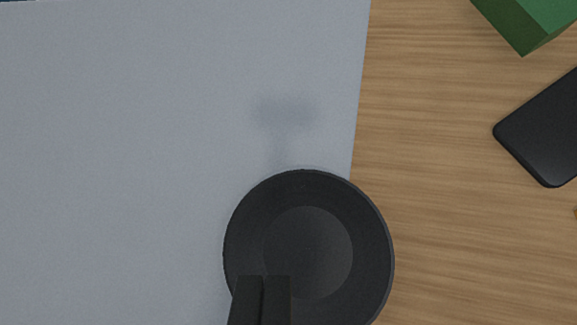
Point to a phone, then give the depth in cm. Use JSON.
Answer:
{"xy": [553, 128], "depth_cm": 24.4}

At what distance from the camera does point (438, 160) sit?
0.872ft

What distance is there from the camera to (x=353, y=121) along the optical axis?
0.290 metres

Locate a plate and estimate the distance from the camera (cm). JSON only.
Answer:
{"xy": [314, 249], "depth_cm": 27.1}

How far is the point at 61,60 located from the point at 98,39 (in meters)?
0.060

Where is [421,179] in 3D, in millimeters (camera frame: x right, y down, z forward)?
(124, 16, 266)

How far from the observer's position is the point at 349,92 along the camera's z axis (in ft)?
0.969

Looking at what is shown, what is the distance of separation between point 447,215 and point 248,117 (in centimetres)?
21.7

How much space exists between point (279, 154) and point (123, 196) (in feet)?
0.625

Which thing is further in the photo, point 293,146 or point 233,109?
point 233,109

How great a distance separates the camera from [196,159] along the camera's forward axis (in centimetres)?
31.8

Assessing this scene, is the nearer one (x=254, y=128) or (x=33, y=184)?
(x=254, y=128)

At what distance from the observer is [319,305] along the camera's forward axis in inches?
10.23

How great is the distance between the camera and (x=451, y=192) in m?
0.259

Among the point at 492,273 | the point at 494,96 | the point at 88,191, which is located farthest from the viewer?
the point at 88,191

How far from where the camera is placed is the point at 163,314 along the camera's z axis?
0.974 feet

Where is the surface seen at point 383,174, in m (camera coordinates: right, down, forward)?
(0.091, 0.011, 0.274)

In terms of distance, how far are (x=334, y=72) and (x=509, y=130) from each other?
167 mm

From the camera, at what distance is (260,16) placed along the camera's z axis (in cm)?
33.1

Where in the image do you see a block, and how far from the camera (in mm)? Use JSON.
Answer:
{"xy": [528, 15], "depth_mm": 237}
